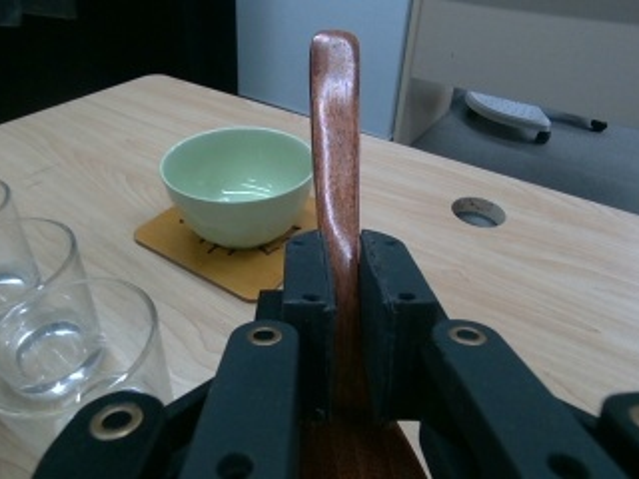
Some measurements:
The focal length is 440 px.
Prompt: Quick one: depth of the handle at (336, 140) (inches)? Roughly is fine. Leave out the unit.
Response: 5

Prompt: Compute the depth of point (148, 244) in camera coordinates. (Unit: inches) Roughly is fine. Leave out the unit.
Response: 14

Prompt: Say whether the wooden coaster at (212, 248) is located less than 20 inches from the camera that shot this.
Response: yes

